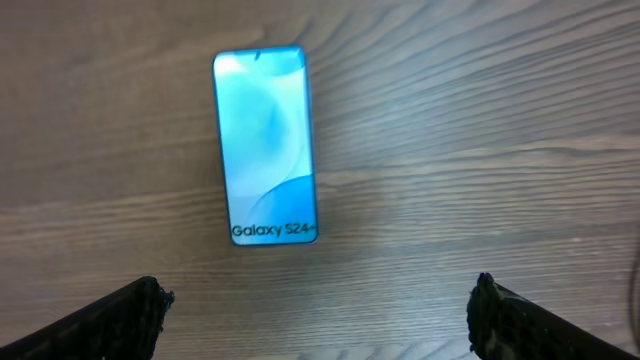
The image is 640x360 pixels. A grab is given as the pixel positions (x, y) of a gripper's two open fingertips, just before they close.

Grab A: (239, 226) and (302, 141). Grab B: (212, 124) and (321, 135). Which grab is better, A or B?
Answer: B

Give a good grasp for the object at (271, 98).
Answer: [[213, 154], [319, 132]]

